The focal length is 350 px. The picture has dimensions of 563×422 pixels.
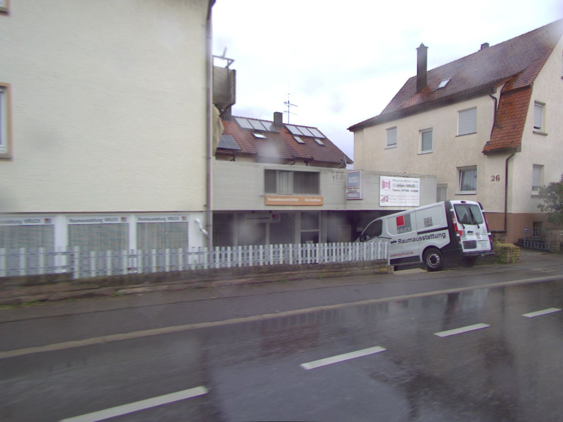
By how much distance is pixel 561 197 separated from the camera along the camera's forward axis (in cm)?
1364

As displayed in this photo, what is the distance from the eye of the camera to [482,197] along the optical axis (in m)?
16.3

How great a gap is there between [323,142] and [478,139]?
1840cm

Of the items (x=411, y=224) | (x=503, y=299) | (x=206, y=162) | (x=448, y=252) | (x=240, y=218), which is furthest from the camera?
(x=503, y=299)

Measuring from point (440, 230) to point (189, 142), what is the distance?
7406 millimetres

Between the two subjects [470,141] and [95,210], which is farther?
[470,141]

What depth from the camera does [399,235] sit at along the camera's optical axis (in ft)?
36.8

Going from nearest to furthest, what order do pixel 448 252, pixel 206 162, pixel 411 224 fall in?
pixel 206 162
pixel 448 252
pixel 411 224

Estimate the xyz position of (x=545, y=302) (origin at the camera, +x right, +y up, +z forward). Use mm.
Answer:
(11220, -3746, 14704)

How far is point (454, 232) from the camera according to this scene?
9642 mm

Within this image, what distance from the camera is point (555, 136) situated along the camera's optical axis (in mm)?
17216

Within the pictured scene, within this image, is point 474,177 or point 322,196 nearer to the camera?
point 322,196

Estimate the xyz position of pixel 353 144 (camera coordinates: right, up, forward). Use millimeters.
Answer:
(5002, 4478, 24294)

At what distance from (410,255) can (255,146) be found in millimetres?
19255

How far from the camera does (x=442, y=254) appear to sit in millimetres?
9958

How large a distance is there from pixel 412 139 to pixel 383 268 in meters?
13.7

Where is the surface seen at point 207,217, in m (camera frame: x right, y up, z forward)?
(-1.94, -0.17, 9.01)

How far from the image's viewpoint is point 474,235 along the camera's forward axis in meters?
10.2

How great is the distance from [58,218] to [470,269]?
10.2 meters

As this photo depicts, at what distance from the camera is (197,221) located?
885 centimetres

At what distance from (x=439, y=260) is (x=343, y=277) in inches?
164

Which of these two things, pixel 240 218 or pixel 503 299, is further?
pixel 503 299

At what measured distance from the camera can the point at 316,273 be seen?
23.8 feet
